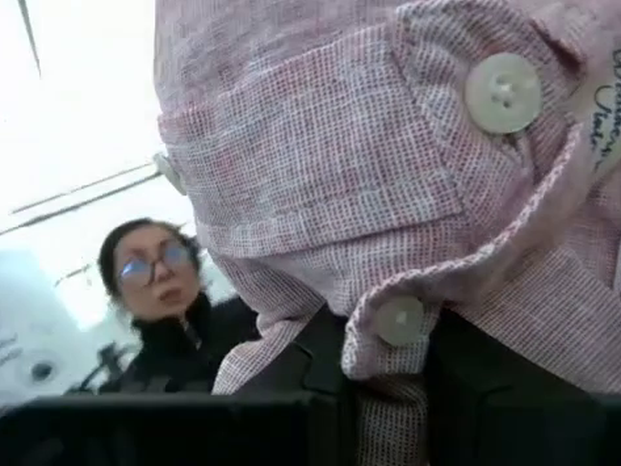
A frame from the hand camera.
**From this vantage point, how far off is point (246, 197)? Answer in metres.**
About 0.094m

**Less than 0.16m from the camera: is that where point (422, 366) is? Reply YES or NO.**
YES

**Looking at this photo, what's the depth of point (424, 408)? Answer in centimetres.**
About 8.0cm

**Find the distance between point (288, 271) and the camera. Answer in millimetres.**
About 92mm

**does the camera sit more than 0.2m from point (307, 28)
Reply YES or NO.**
NO

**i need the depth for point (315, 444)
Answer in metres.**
About 0.038m

